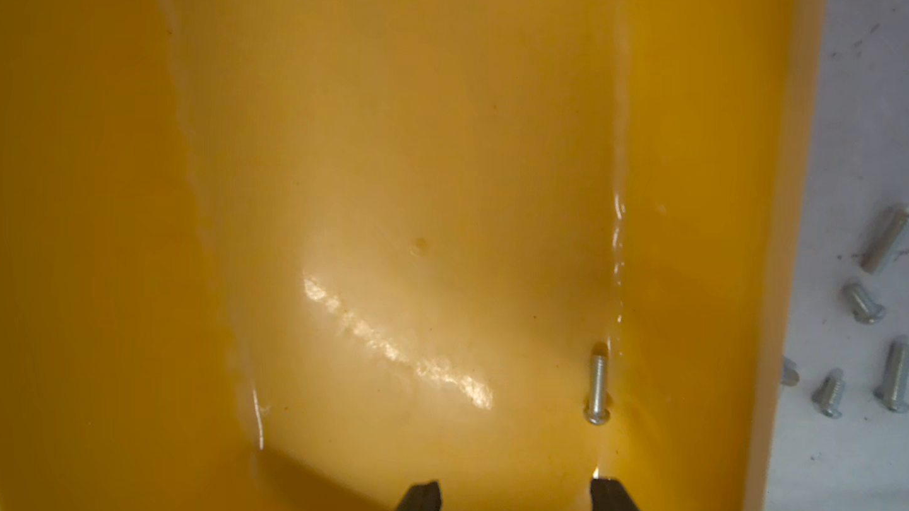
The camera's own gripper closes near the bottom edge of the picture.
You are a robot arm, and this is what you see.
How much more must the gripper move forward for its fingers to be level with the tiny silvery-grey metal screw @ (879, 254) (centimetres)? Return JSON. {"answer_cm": 7.4}
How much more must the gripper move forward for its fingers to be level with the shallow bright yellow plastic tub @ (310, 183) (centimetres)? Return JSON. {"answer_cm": 7.1}
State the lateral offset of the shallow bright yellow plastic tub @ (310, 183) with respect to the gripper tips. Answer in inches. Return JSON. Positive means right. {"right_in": -2.6}
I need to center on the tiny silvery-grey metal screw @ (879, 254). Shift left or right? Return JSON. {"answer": "right"}
